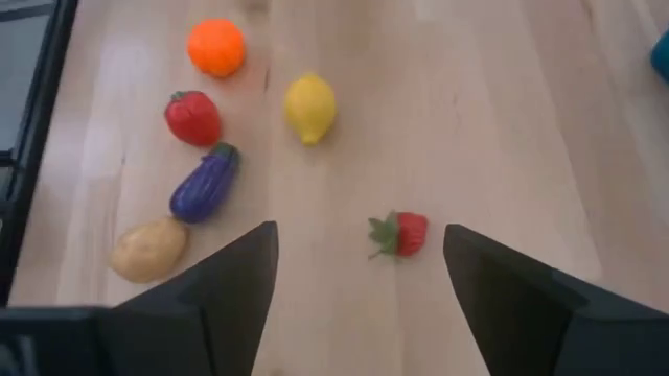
The wooden worktop located at (502, 125) is how far from the camera, in inches?
10.6 inches
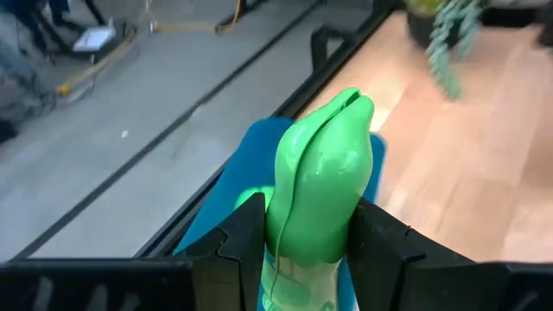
The tupperware located at (246, 173) is how far from the camera, in inches?
10.2 inches
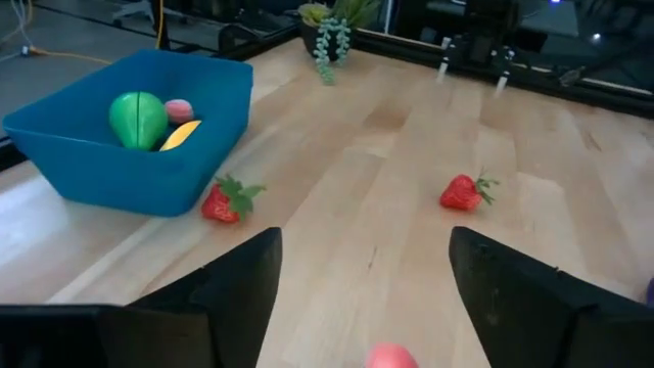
The green pepper located at (138, 117) is how far from the camera, in inches?
11.7 inches
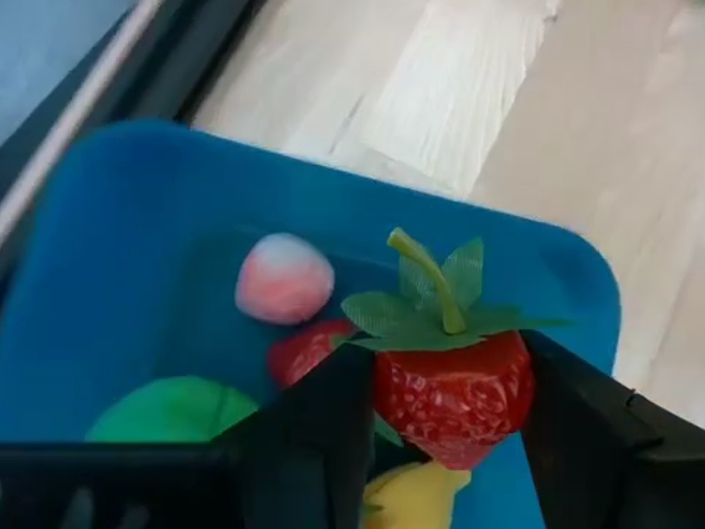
The red strawberry located at (453, 385) is how far from the camera, in inches?
3.1 inches
